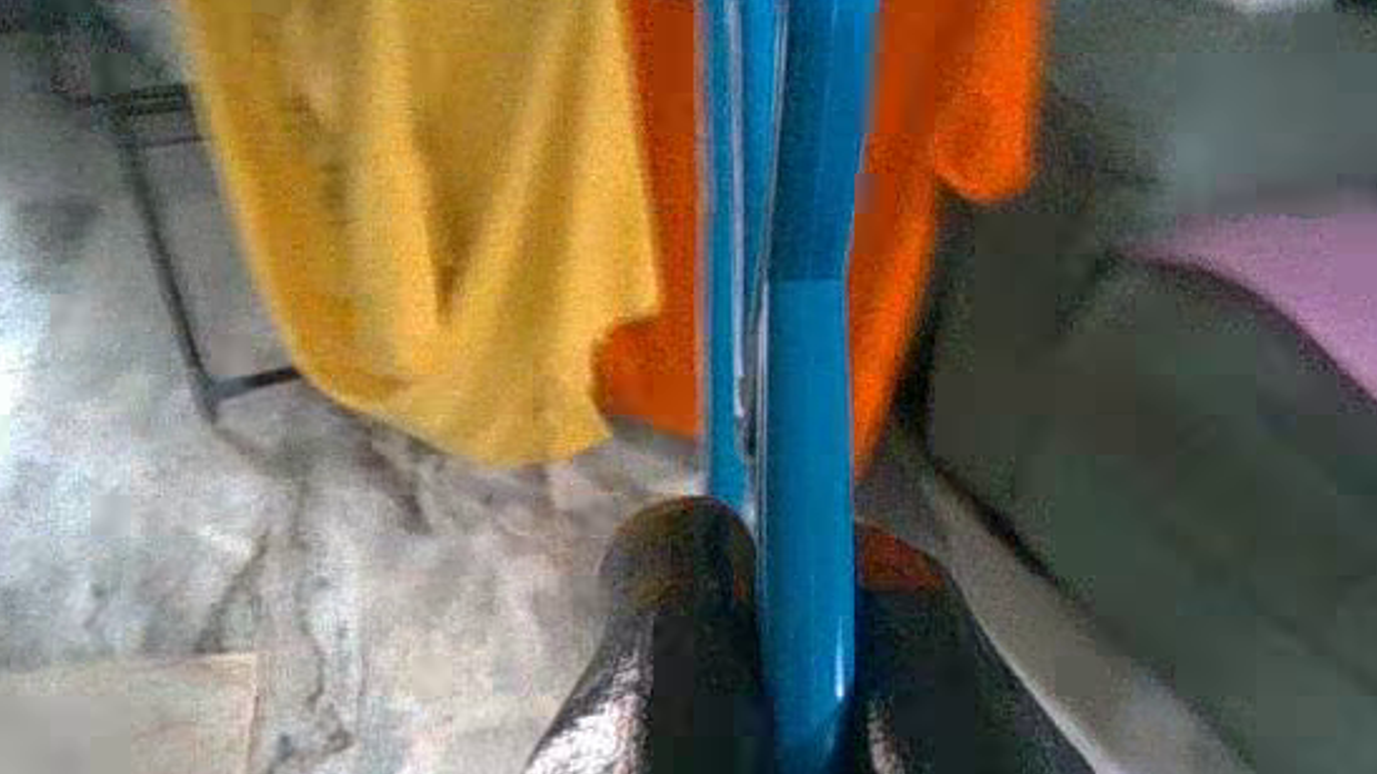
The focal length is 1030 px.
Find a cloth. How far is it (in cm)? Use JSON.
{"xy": [410, 66], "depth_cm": 70.8}
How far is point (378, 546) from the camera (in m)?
1.02
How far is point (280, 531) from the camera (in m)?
1.01
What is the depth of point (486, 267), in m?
0.78
